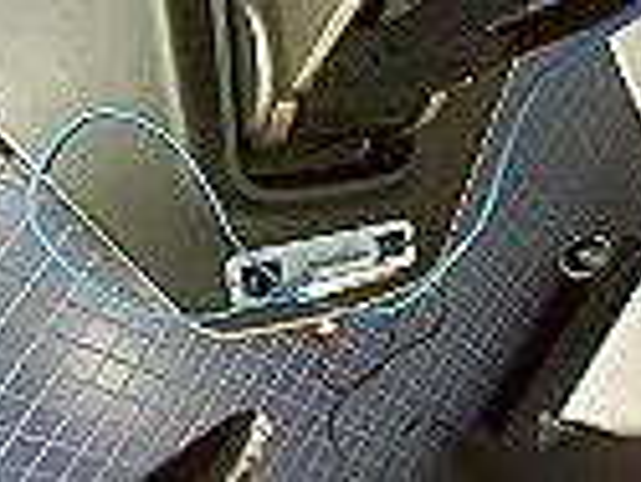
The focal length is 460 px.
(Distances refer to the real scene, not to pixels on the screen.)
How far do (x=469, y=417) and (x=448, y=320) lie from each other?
0.324 metres

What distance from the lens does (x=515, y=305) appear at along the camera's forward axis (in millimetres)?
1215

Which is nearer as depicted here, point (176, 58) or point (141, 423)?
point (176, 58)

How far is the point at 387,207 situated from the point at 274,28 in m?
0.232

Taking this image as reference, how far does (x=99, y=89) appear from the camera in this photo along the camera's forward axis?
0.349 metres

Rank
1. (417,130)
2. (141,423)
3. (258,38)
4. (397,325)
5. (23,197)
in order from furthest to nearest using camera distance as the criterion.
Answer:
(397,325) → (141,423) → (23,197) → (417,130) → (258,38)

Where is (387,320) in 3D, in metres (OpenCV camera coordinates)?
(0.144, 0.172, 0.993)

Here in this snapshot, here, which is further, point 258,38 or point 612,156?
point 612,156

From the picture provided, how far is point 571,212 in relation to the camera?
4.099ft

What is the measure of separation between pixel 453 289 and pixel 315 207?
71.5 cm

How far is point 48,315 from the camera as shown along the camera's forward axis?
0.649m

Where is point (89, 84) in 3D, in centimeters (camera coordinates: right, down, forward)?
(-17.3, -11.8, 34.5)

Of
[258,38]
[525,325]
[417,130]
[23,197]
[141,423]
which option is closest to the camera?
[258,38]

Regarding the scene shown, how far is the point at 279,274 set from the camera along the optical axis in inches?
17.38

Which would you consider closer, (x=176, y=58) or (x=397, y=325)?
(x=176, y=58)

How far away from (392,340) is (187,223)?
2.363ft

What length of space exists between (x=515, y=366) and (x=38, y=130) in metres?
1.282

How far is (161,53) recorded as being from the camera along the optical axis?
0.367m

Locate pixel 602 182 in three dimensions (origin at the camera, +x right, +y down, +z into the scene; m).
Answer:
(0.782, -0.163, 1.289)

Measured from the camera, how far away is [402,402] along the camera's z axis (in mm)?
1079

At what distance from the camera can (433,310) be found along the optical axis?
1.058 meters

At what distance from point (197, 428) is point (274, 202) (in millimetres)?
569

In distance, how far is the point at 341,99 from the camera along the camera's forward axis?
36.4 cm
